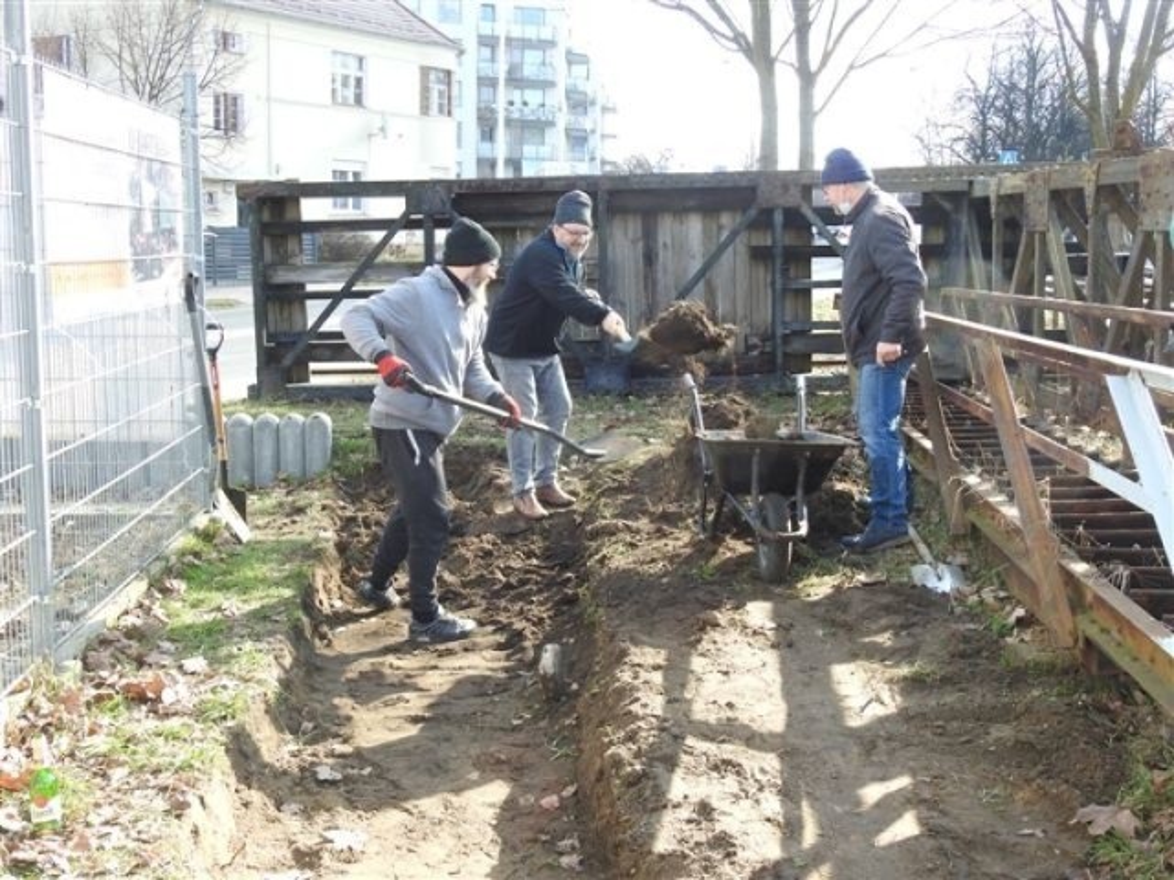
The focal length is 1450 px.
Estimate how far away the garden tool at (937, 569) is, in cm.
721.9
